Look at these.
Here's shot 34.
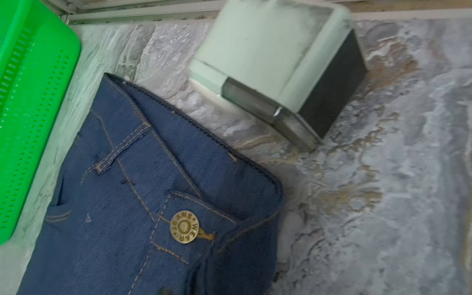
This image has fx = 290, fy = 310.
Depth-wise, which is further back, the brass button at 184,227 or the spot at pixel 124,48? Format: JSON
{"estimate": "spot at pixel 124,48"}
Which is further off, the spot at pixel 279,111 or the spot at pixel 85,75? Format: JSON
{"estimate": "spot at pixel 85,75"}
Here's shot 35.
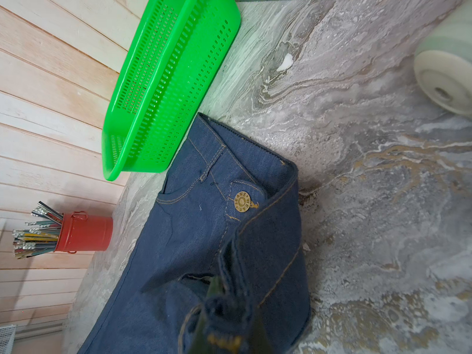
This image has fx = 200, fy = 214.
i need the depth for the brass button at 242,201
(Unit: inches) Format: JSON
{"estimate_in": 9.1}
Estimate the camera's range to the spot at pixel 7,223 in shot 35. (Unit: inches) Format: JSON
{"estimate_in": 19.3}
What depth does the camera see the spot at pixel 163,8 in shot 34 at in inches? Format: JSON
{"estimate_in": 12.8}
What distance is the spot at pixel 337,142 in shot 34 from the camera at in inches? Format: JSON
{"estimate_in": 7.1}
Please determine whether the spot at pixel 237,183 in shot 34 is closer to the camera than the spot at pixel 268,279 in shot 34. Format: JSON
{"estimate": false}
